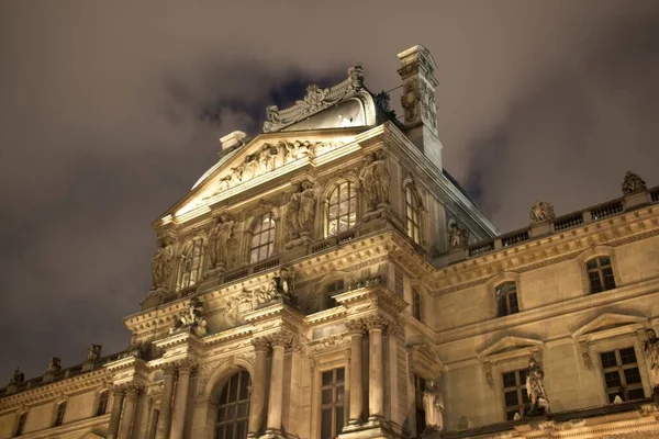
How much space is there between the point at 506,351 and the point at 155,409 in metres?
17.1

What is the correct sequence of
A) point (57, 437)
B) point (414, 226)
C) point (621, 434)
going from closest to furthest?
point (621, 434)
point (414, 226)
point (57, 437)

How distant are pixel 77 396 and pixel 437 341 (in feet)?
82.3

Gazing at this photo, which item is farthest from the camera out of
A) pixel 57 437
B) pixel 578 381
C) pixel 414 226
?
pixel 57 437

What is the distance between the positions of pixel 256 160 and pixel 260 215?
351 centimetres

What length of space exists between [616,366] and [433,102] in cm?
2008

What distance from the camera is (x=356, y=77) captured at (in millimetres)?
41969

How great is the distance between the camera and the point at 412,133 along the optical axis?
4144 centimetres

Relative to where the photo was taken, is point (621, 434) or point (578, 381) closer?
point (621, 434)

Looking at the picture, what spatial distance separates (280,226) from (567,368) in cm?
1514

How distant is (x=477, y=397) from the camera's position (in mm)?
31047

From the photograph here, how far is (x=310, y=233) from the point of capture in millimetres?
35719

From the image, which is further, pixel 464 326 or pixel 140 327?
pixel 140 327

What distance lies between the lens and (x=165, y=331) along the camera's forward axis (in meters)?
38.6

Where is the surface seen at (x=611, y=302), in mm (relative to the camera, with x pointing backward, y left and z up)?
(-29625, -10999, -3237)

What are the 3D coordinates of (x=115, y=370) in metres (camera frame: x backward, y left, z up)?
(-37.81, 10.65, -7.53)

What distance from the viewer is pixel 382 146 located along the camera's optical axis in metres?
35.5

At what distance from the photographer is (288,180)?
3834cm

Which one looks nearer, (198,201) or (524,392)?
(524,392)

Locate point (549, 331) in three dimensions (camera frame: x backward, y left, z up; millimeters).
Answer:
(-30625, -8888, -4544)

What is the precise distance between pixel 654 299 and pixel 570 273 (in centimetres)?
362

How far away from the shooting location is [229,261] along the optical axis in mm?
38406

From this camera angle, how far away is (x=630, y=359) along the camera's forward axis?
28.3 metres
